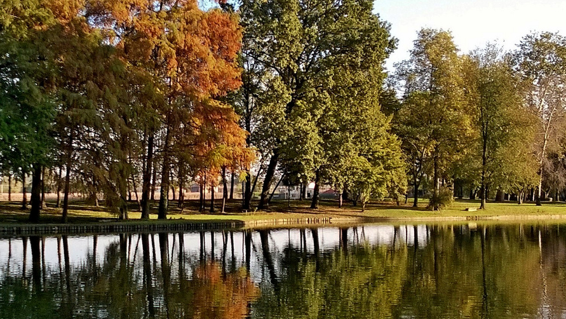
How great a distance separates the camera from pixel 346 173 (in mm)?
60084

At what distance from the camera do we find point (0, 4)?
134 feet

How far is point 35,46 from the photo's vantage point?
40.5 meters

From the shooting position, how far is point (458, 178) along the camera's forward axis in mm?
82423

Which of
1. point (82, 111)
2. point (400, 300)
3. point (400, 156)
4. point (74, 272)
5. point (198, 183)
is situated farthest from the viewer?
point (400, 156)

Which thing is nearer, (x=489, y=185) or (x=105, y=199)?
(x=105, y=199)

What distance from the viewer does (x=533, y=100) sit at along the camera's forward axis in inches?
3280

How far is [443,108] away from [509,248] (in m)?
35.1

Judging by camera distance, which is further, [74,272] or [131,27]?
[131,27]

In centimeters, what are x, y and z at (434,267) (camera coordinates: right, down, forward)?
(481, 346, 2726)

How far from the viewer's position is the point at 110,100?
4049cm

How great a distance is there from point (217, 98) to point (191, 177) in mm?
5490

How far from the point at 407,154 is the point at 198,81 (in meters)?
35.7

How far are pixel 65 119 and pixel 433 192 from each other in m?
39.5

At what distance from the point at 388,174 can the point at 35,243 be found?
3721 centimetres

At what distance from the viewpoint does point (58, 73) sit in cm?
4106

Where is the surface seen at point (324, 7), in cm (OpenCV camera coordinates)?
(282, -1073, 6001)

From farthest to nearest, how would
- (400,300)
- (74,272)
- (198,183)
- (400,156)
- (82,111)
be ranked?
(400,156) → (198,183) → (82,111) → (74,272) → (400,300)

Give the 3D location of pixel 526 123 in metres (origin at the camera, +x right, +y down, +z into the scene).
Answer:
(20.82, -3.04, 75.12)

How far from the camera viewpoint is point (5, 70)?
134ft

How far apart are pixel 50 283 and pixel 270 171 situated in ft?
132

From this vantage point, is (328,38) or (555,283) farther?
(328,38)

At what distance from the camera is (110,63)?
1633 inches
